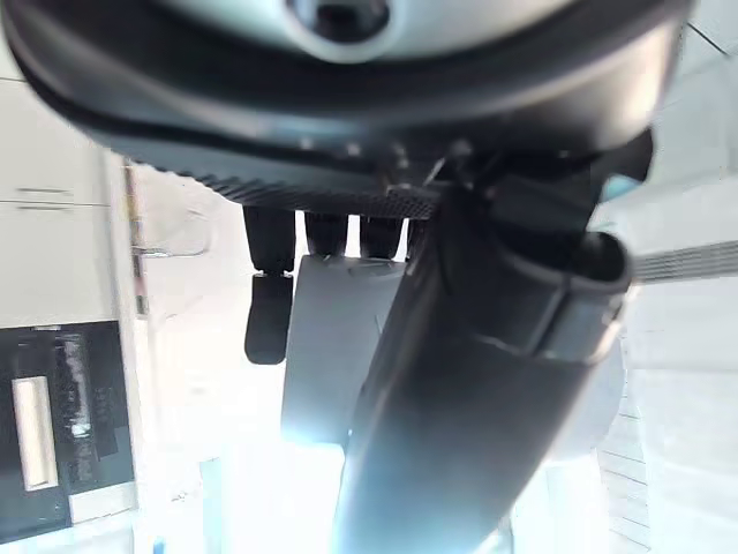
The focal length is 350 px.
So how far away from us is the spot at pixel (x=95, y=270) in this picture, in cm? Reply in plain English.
Measured from the camera, the spot at pixel (x=95, y=270) is 126.8 centimetres away.
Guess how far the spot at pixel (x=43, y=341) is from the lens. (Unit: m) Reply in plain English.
In this image, the depth of the spot at pixel (x=43, y=341) is roughly 1.182 metres.
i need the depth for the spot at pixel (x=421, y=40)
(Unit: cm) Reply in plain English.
The depth of the spot at pixel (x=421, y=40) is 4.3 centimetres.
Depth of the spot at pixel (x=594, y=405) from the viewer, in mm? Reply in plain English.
Looking through the camera, the spot at pixel (x=594, y=405) is about 106 millimetres away.
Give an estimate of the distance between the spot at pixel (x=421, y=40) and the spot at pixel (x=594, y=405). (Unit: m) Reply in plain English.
The estimated distance from the spot at pixel (x=594, y=405) to the spot at pixel (x=421, y=40) is 0.109 metres.
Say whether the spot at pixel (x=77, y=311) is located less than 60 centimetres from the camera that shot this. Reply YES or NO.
NO.
